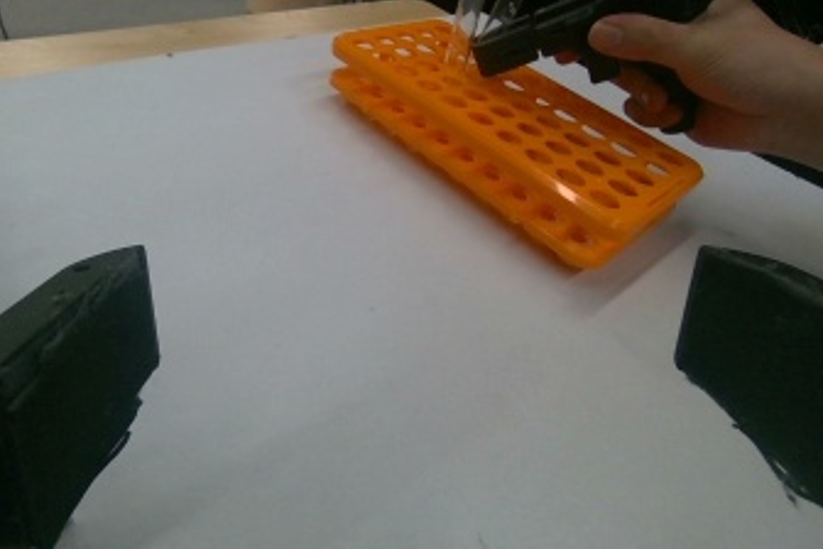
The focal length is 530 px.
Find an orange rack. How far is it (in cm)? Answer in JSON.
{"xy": [581, 180], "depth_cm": 30.2}
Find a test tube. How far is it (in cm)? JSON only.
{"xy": [473, 15], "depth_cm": 33.3}
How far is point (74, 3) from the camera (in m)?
1.98
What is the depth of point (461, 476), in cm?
21.1
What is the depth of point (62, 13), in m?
1.91
